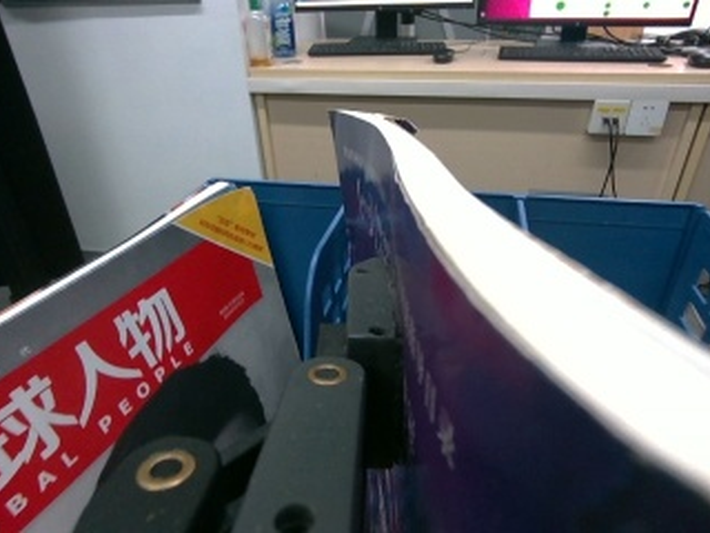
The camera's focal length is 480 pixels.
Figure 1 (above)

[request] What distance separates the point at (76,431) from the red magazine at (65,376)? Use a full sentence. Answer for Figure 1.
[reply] The point at (76,431) and the red magazine at (65,376) sit about 0.02 metres from each other.
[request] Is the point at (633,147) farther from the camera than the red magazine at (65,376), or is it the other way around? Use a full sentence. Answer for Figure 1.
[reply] Comparing the red magazine at (65,376) and the point at (633,147), the more distant object is the point at (633,147).
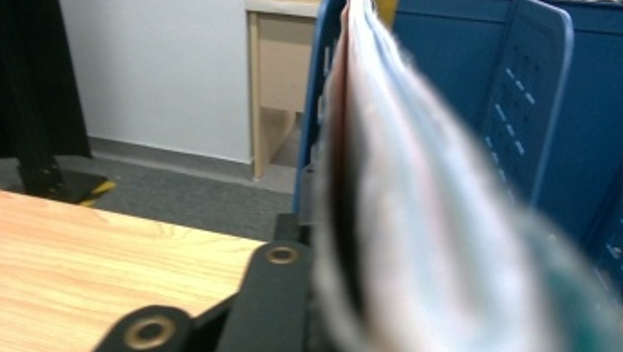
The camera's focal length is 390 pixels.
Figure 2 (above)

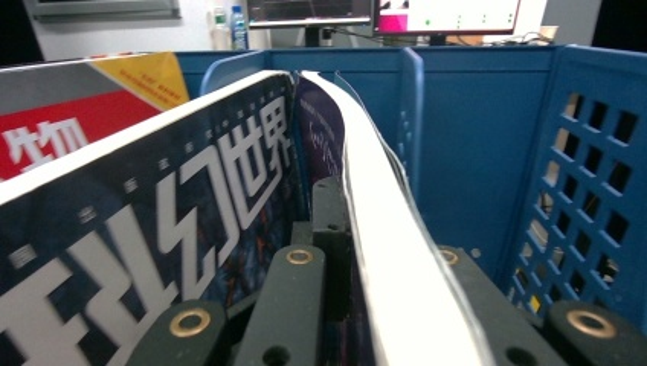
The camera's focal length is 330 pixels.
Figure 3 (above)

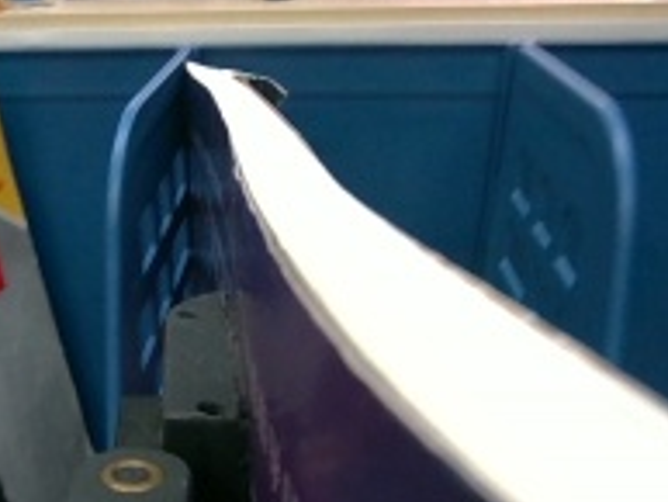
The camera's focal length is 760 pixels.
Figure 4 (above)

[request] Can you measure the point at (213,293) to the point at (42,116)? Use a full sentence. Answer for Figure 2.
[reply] The actual distance between the point at (213,293) and the point at (42,116) is close to 1.36 metres.
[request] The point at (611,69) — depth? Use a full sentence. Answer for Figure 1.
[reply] From the lens, the point at (611,69) is about 1.21 metres away.
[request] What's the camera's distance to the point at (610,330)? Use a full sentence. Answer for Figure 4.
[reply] The estimated depth of the point at (610,330) from the camera is 0.13 metres.
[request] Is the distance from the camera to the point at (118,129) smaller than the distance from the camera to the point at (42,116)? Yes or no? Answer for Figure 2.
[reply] No.
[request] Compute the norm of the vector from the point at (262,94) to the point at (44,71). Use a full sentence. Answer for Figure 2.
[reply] Measured point to point, the point at (262,94) and the point at (44,71) are 0.73 metres apart.
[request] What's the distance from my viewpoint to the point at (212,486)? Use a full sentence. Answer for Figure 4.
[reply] Looking through the camera, the point at (212,486) is about 0.09 metres away.
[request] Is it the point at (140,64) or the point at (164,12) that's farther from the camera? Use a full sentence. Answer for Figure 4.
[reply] Comparing the point at (164,12) and the point at (140,64), the more distant object is the point at (164,12).
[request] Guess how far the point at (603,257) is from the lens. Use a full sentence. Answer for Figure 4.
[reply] The z-distance from the camera to the point at (603,257) is 0.13 metres.
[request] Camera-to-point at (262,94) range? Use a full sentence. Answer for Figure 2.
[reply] The point at (262,94) has a depth from the camera of 1.47 metres.
